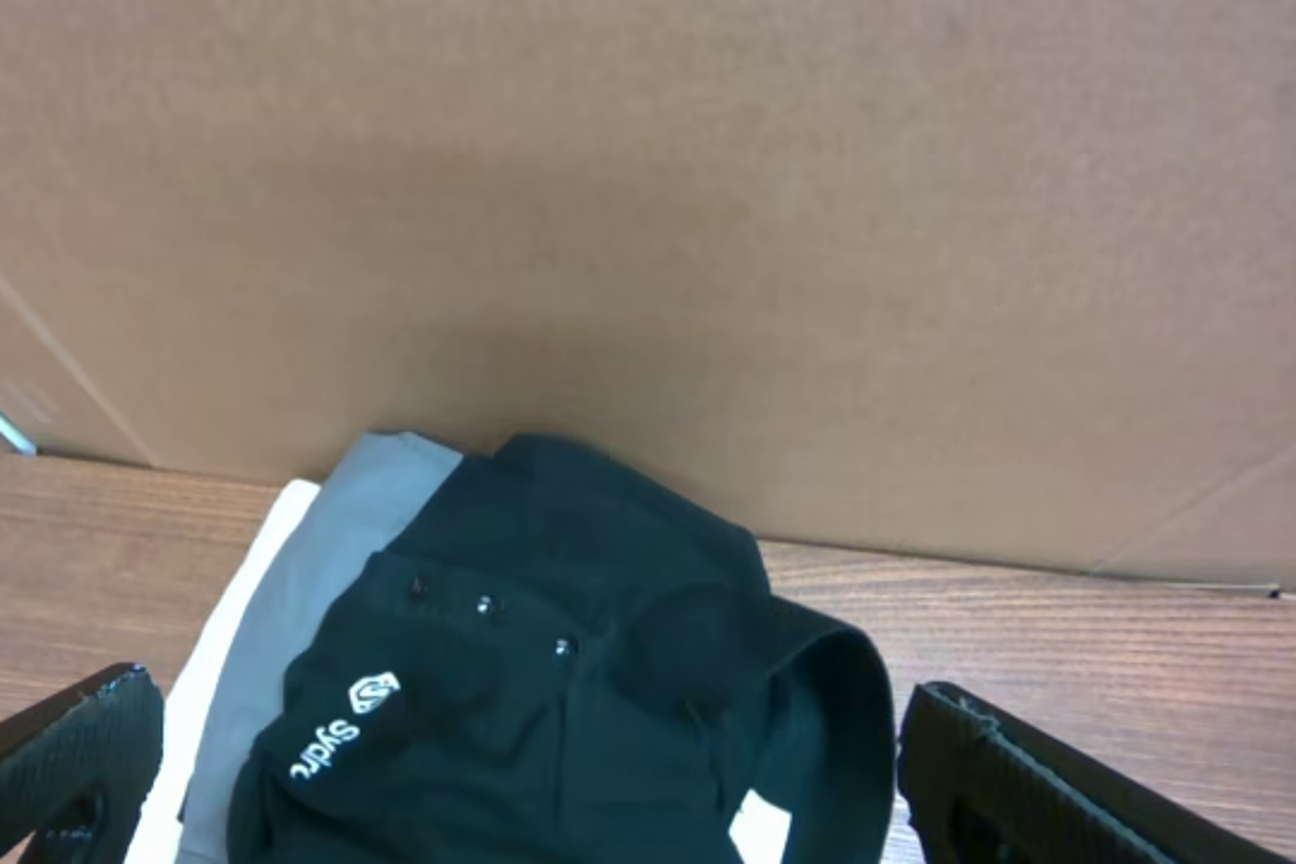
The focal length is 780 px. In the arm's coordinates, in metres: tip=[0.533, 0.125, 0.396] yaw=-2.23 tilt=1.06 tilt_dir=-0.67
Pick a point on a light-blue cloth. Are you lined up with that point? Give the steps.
Light-blue cloth: pixel (392, 471)
Going straight down, the gripper lands: below the picture
Offset right in the picture ≈ -0.074 m
Offset up in the picture ≈ 0.206 m
Picture right, in the arm's axes = (cos(yaw), sin(yaw)) = (cos(-2.23), sin(-2.23)) = (-0.612, -0.790)
Picture up, in the arm's axes = (-sin(yaw), cos(yaw)) = (0.790, -0.612)
Move = offset right × picture right + offset up × picture up = -0.074 × (-0.612, -0.790) + 0.206 × (0.790, -0.612) = (0.208, -0.068) m
Target = tip + move = (0.533, 0.125) + (0.208, -0.068) = (0.741, 0.057) m
Length of the move = √(0.208² + (-0.068)²) = 0.219 m
Lined up (within 0.02 m)? 0.219 ≥ 0.02, so no
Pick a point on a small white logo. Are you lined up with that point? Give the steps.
Small white logo: pixel (370, 692)
Going straight down, the gripper lands: below the picture
Offset right in the picture ≈ -0.062 m
Offset up in the picture ≈ 0.071 m
Picture right, in the arm's axes = (cos(yaw), sin(yaw)) = (cos(-2.23), sin(-2.23)) = (-0.612, -0.790)
Picture up, in the arm's axes = (-sin(yaw), cos(yaw)) = (0.790, -0.612)
Move = offset right × picture right + offset up × picture up = -0.062 × (-0.612, -0.790) + 0.071 × (0.790, -0.612) = (0.094, 0.006) m
Target = tip + move = (0.533, 0.125) + (0.094, 0.006) = (0.627, 0.131) m
Length of the move = √(0.094² + 0.006²) = 0.094 m
Lined up (within 0.02 m)? 0.094 ≥ 0.02, so no
